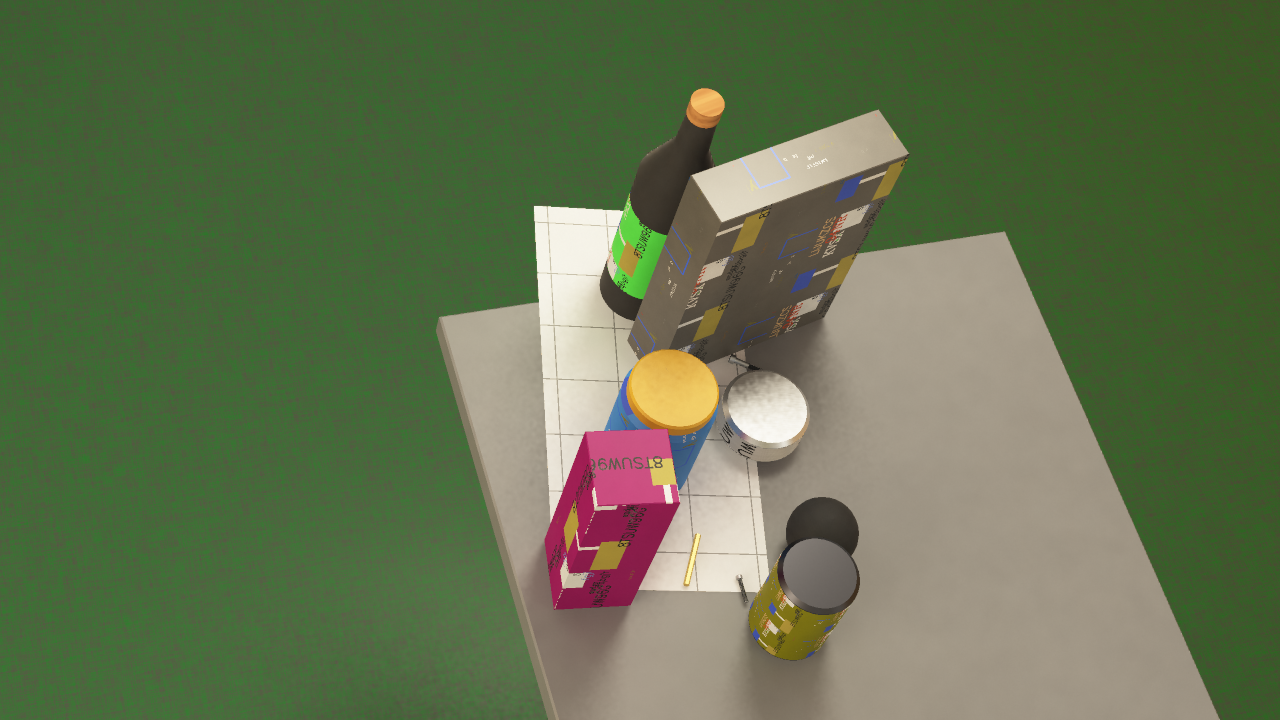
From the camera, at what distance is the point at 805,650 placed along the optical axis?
187.7 cm

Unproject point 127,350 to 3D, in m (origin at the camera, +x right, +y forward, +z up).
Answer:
(-0.670, 2.762, 0.012)

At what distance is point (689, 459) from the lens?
1.889 m

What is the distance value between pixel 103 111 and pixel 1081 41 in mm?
1530

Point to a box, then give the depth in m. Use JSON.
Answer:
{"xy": [611, 518], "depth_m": 1.726}

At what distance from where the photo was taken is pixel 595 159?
3074 millimetres

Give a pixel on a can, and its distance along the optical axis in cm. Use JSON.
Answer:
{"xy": [762, 415], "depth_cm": 198.2}

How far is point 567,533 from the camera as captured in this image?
1.812 metres

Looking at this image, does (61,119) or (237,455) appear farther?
(61,119)

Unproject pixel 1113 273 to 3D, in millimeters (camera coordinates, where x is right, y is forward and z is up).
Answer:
(708, 3161, 129)

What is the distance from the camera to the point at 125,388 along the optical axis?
107.62 inches

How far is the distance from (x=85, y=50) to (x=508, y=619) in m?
1.032

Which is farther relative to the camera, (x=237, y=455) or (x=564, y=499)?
(x=237, y=455)

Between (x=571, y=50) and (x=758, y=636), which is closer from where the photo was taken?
(x=758, y=636)

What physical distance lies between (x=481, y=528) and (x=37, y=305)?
2.142ft

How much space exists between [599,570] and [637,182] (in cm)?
35.4

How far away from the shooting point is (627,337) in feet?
6.684

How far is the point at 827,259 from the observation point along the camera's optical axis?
1.971 meters

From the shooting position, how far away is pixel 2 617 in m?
2.546
